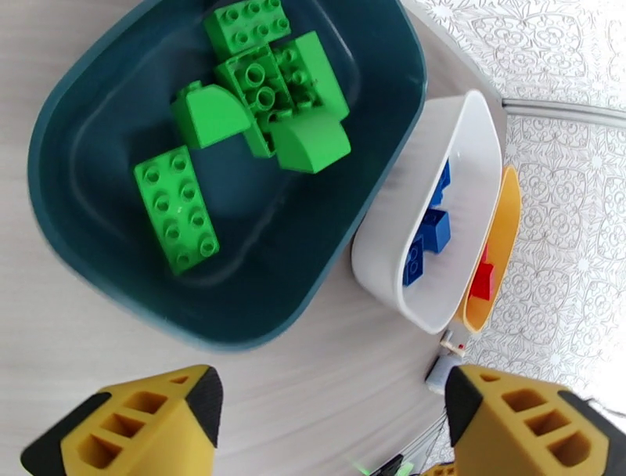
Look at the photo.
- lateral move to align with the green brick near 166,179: 8.2 centimetres left.
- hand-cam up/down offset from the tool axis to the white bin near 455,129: 4.3 centimetres up.
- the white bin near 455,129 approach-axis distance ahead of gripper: 22.3 centimetres.
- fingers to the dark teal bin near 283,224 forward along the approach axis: 13.7 centimetres.
